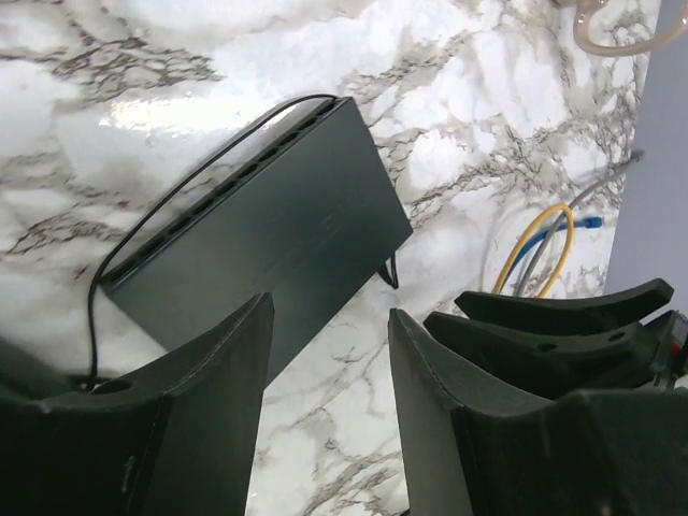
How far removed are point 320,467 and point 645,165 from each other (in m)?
0.576

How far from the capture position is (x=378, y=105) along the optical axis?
0.272 m

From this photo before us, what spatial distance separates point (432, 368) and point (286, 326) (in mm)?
157

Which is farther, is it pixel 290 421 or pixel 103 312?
pixel 290 421

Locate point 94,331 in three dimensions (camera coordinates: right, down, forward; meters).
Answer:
(-0.121, 0.033, 0.199)

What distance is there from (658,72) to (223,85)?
1.938 ft

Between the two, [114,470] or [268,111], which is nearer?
[114,470]

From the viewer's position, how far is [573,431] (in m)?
0.035

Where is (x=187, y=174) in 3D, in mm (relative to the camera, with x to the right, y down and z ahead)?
(-79, -44, 209)

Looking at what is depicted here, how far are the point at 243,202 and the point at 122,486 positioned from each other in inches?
6.24

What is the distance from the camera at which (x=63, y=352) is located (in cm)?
19.3

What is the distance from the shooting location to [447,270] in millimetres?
358

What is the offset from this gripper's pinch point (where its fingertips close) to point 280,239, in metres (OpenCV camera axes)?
(-0.028, -0.031, 0.070)

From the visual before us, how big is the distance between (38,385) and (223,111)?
0.490 feet

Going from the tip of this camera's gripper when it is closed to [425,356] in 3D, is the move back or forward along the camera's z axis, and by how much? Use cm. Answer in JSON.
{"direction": "back", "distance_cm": 5.6}

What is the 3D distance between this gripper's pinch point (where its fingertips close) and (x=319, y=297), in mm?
97

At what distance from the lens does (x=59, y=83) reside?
0.169 m

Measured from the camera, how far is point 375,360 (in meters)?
0.329

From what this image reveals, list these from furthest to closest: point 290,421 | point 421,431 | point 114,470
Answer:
1. point 290,421
2. point 421,431
3. point 114,470

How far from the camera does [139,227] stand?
201mm

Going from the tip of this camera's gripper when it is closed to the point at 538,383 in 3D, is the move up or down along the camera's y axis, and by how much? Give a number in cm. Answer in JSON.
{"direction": "down", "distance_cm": 4.4}

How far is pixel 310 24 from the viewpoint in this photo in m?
0.230

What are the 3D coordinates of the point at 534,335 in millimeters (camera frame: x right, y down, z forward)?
(102, 39, 227)

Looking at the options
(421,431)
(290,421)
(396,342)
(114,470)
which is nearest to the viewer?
(114,470)

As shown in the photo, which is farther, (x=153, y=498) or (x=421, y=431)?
(x=421, y=431)

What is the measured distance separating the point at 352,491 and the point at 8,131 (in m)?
0.336

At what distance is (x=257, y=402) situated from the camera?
12.4cm
